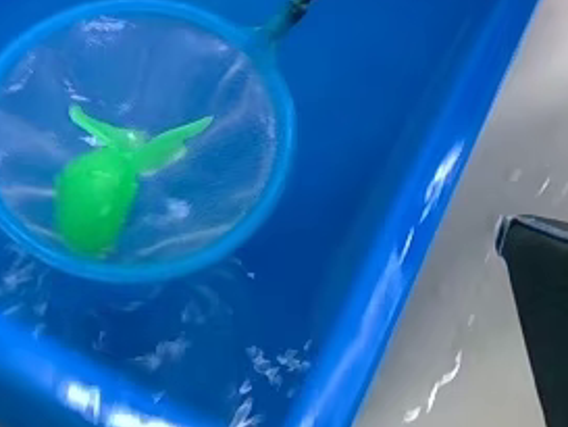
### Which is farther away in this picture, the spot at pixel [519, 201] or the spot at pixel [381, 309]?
The spot at pixel [519, 201], by depth.

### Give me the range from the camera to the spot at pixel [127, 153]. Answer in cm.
20.8 centimeters from the camera.

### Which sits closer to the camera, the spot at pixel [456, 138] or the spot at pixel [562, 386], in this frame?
The nearer one is the spot at pixel [562, 386].

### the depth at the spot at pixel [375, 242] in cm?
18.1 centimeters or so.

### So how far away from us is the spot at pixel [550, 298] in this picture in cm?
9.3 centimeters from the camera.

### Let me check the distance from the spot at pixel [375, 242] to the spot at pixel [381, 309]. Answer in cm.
Estimated: 1.7 centimeters.

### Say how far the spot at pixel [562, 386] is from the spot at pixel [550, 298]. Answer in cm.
That's roughly 1.0 centimeters.

